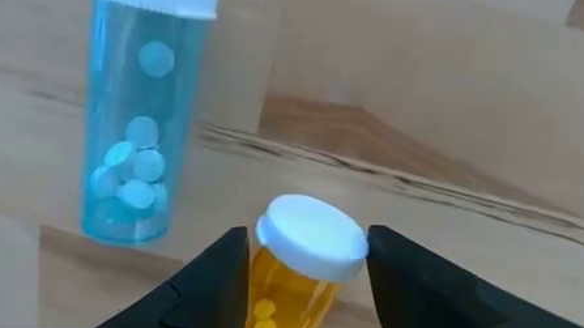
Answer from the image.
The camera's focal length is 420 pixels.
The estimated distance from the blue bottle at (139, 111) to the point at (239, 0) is 36 mm.
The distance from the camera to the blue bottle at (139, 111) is 101 mm.
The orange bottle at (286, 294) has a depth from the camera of 110 mm.
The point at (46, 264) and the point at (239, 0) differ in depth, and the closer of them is the point at (239, 0).
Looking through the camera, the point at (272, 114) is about 108 mm away.
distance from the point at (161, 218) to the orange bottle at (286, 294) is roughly 38 mm
